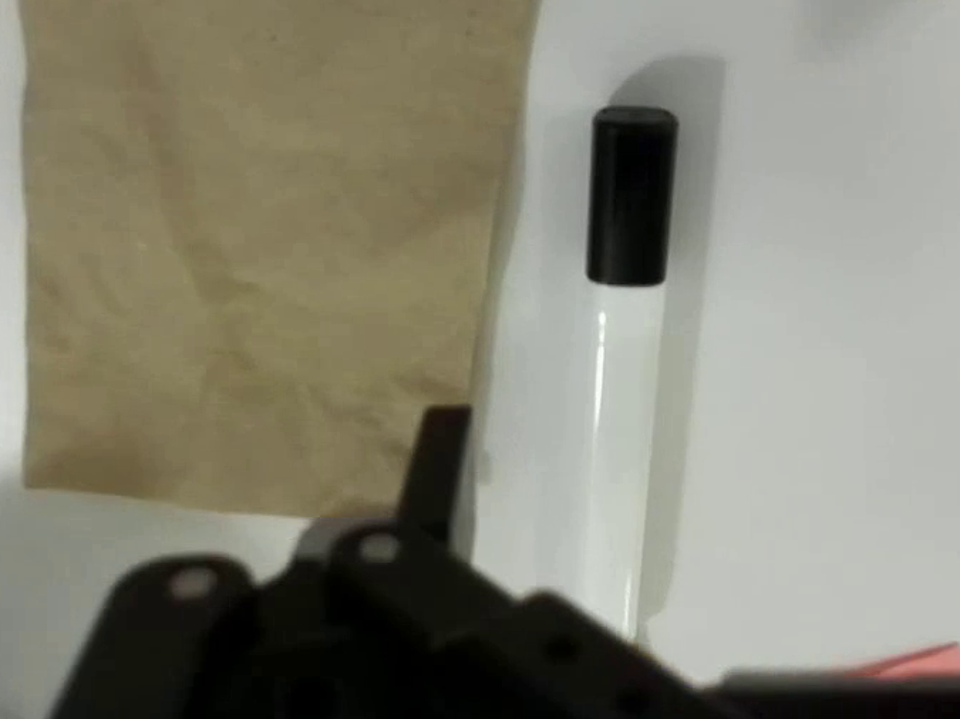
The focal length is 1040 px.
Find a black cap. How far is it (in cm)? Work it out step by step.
Pixel: (630, 195)
Edges: (626, 285), (636, 107)
Apparent size = sqrt((636 - 626)^2 + (285 - 107)^2) = 178 px
Real size: about 3.7 cm
Depth = focal length * real size / apparent size = 1040 * 3.7 / 178 = 21.6 cm
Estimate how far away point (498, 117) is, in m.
0.220
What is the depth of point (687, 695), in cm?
8.6
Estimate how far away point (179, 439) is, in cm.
24.7
